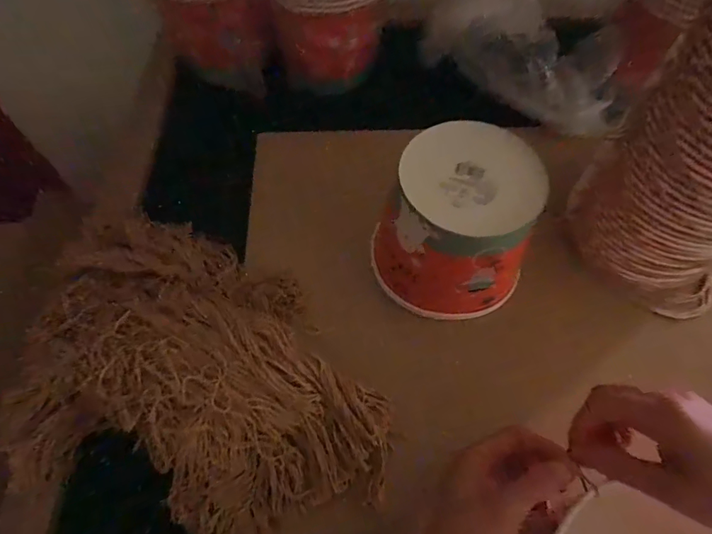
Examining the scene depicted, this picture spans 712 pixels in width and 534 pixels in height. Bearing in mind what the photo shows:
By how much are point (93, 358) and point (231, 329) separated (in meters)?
0.109

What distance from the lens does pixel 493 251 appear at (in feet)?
1.192

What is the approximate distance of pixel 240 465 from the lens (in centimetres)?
35.8

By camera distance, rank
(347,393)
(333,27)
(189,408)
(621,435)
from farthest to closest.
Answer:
(333,27), (347,393), (189,408), (621,435)

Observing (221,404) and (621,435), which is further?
(221,404)

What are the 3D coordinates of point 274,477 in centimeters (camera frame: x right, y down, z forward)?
(-6.8, 17.6, 36.2)

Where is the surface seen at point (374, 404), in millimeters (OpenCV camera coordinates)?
(17, 128, 406)

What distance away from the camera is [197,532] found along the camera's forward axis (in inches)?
14.07

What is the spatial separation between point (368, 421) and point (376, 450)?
2.5cm

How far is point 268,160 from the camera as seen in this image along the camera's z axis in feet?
1.819

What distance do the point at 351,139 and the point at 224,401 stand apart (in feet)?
1.248

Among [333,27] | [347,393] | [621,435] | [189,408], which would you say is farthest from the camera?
[333,27]

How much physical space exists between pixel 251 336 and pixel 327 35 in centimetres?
40.8

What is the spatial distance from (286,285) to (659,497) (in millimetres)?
345

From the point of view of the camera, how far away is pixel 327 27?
21.86 inches

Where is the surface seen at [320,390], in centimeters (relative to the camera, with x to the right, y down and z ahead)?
(-3.1, 10.8, 37.9)

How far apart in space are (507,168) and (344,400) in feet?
0.822

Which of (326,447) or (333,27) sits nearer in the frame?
(326,447)

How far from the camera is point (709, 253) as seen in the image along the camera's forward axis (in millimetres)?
424

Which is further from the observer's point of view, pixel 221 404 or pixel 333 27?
pixel 333 27

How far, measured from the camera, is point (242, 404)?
361mm

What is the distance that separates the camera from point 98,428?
33.6cm

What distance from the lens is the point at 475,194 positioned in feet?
1.228
